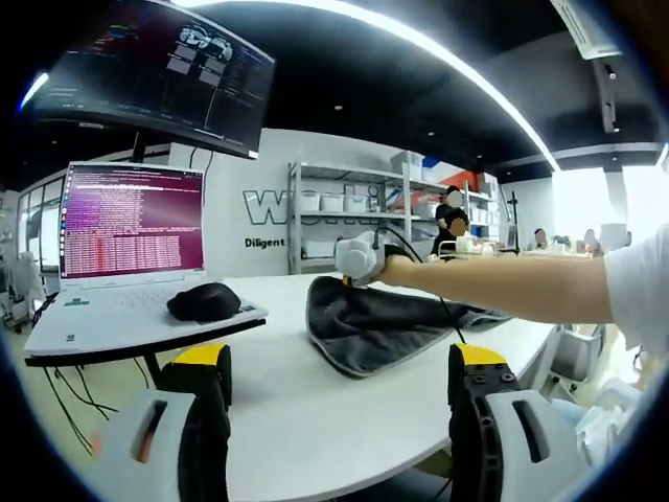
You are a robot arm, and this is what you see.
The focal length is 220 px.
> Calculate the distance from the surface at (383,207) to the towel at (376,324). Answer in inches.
127.3 in
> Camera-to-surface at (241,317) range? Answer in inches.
9.8 in
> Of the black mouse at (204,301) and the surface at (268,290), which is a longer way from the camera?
the surface at (268,290)
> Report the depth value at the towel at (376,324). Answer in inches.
18.4 in
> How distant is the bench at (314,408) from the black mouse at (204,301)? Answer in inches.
7.6 in
